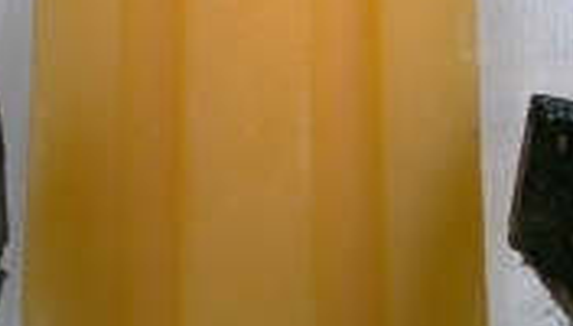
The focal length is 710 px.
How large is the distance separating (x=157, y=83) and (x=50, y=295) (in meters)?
0.037

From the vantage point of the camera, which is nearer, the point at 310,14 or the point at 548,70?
the point at 310,14

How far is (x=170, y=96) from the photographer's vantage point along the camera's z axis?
0.363ft

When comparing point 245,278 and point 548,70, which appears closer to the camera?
point 245,278

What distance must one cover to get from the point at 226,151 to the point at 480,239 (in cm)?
4.0

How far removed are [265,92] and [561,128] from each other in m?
0.042

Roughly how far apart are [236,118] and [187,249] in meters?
0.021

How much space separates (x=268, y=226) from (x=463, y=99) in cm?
3.5

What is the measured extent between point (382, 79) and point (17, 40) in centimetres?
12.9

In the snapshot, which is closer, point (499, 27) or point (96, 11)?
point (96, 11)

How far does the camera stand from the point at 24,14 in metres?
0.197

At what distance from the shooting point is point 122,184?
0.109 meters

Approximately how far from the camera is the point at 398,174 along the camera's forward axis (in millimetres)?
110

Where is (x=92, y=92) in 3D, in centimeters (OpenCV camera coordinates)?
(-3.1, -1.1, 11.0)

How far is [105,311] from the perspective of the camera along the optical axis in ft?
0.355

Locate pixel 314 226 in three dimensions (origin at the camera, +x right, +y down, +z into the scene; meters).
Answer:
(0.004, 0.009, 0.110)

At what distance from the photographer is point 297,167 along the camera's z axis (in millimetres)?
110

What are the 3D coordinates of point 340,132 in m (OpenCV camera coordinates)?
(0.008, -0.005, 0.111)

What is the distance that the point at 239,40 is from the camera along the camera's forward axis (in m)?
0.110

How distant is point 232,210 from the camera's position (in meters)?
0.109

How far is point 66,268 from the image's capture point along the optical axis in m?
0.108
